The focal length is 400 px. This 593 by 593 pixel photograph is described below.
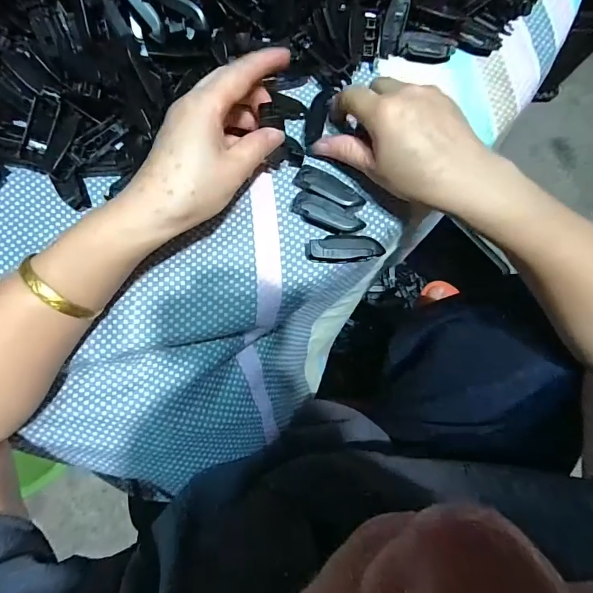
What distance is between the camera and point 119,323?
28.0 centimetres

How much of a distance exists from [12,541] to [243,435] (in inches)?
7.36

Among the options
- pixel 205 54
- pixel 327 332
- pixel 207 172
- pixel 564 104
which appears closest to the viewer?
pixel 207 172

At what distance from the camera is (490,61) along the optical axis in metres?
0.333

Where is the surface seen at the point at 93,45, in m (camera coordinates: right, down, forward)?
(-0.143, -0.177, 0.253)

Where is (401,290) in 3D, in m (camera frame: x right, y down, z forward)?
(0.279, -0.023, 1.091)

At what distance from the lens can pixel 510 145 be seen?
1316mm

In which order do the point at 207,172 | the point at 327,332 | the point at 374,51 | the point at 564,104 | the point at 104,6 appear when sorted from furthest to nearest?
the point at 564,104 → the point at 327,332 → the point at 374,51 → the point at 104,6 → the point at 207,172

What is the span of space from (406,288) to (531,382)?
751 mm

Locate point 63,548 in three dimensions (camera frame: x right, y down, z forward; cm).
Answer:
(-60.2, 63.8, 106.4)

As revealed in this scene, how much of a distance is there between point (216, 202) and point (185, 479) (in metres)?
0.245

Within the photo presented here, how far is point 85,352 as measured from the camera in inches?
11.01

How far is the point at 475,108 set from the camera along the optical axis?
33.2 centimetres

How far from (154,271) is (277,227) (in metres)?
0.098

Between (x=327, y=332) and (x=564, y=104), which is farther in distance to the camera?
(x=564, y=104)

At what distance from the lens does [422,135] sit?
0.242 meters

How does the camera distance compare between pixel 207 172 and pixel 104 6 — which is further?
pixel 104 6

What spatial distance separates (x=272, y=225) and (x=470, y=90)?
21.3 cm

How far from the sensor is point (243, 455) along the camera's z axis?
0.373m

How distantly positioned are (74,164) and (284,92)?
0.579 feet

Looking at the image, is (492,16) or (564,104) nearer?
(492,16)

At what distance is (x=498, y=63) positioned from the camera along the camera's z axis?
333 mm

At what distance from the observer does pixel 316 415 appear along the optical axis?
17.68 inches
